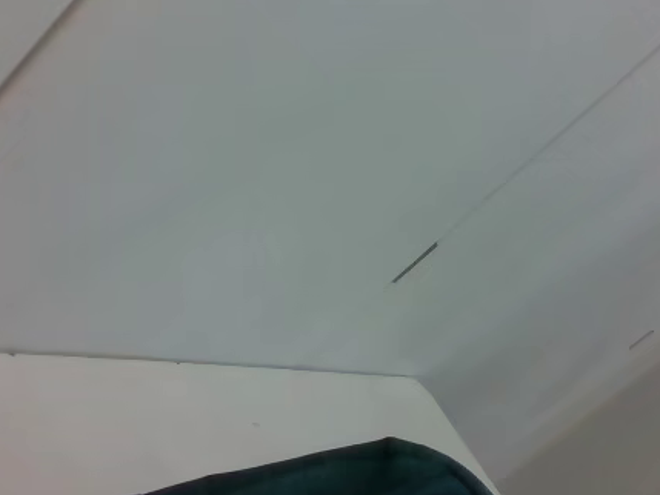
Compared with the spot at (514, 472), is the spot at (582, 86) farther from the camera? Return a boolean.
False

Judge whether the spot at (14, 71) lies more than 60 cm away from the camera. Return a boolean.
False

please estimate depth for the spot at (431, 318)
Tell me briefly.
Roughly 77 cm.

